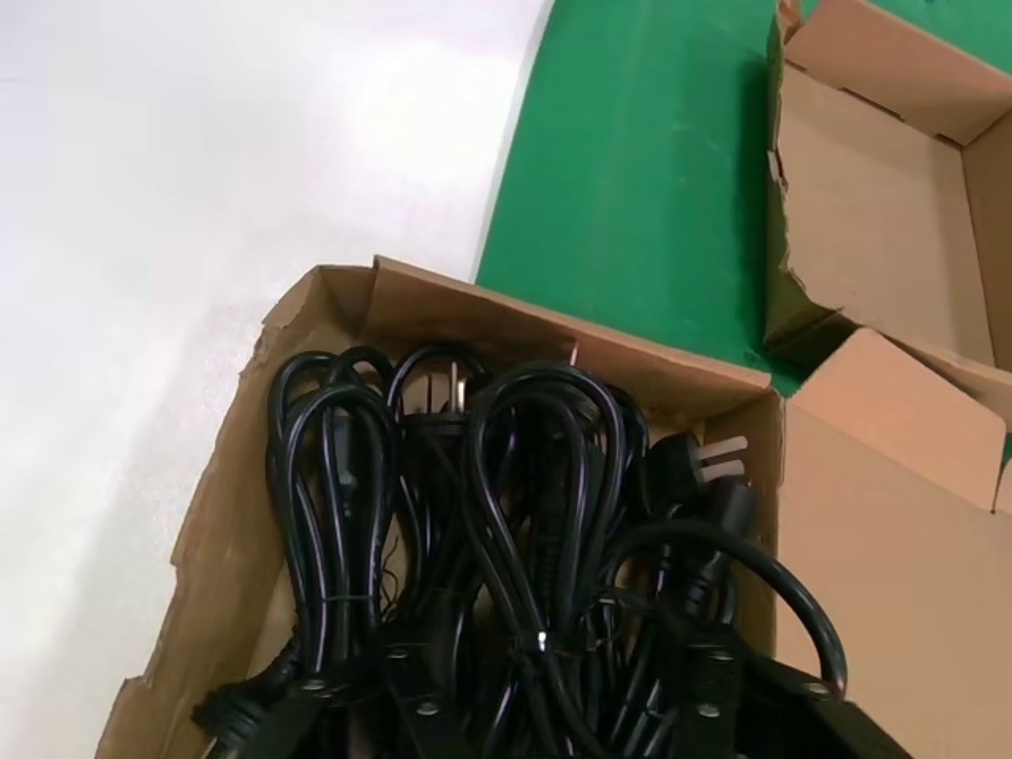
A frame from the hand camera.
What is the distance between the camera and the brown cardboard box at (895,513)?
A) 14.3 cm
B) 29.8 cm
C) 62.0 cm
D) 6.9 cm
B

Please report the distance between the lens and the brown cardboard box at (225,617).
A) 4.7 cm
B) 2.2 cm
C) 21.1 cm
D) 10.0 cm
C

